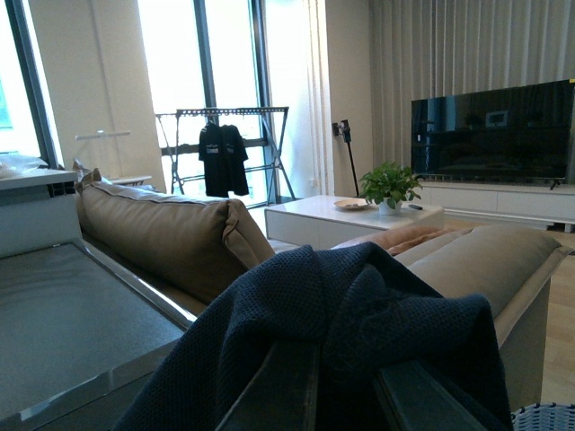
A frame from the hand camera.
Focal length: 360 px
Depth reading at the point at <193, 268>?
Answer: roughly 66.7 centimeters
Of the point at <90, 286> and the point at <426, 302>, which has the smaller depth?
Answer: the point at <426, 302>
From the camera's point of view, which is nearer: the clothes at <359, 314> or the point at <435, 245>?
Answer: the clothes at <359, 314>
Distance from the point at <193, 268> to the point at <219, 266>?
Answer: roughly 5.3 centimeters
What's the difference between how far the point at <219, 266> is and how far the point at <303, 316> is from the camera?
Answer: roughly 57.5 centimeters
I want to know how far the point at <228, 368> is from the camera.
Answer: roughly 8.0 centimeters
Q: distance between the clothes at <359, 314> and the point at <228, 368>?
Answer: roughly 3.2 centimeters
